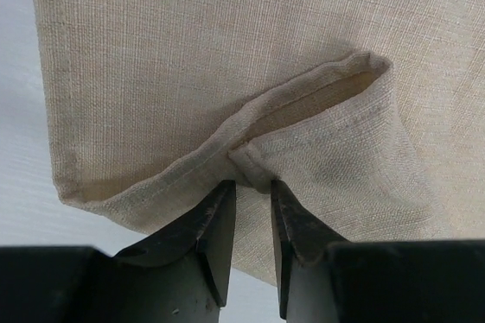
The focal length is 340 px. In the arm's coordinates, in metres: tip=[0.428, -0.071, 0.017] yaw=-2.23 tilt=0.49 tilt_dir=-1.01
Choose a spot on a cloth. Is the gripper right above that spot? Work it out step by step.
Cloth: pixel (199, 61)
Where the gripper would land: (252, 185)
Offset right in the image: about -0.018 m
Offset up in the image: about 0.054 m
Image right, in the arm's axes = (cos(yaw), sin(yaw)) = (cos(-2.23), sin(-2.23)) = (-0.612, -0.790)
Image up, in the arm's axes = (-sin(yaw), cos(yaw)) = (0.790, -0.612)
Move = offset right * image right + offset up * image up = -0.018 * (-0.612, -0.790) + 0.054 * (0.790, -0.612) = (0.054, -0.019) m
Target = tip + move = (0.428, -0.071) + (0.054, -0.019) = (0.482, -0.090) m
Length of the move = sqrt(0.054^2 + (-0.019)^2) = 0.057 m
Lined up (within 0.02 m)? 0.057 >= 0.02, so no
